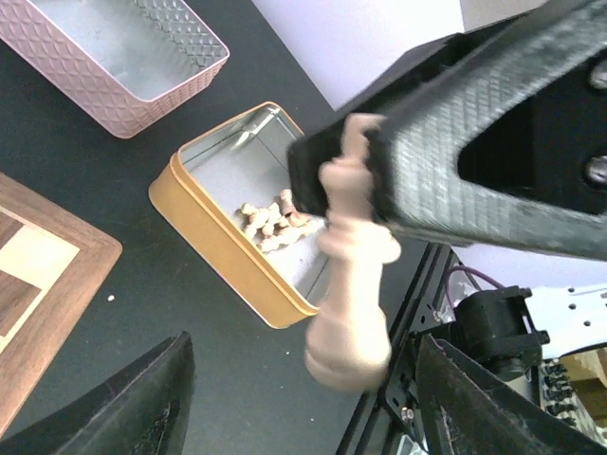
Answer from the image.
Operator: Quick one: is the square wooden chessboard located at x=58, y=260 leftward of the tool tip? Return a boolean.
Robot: True
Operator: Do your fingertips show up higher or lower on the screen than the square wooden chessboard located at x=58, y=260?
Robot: In the shot, the fingertips appear lower than the square wooden chessboard located at x=58, y=260.
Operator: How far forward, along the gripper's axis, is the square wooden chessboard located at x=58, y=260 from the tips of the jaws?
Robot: About 4.8 inches, forward only.
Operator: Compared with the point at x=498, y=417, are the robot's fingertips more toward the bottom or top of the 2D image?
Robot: The robot's fingertips are closer to the top edge than the point at x=498, y=417.
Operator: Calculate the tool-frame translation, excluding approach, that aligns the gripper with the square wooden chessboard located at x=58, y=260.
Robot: It's 6.1 inches left and 1.7 inches down.
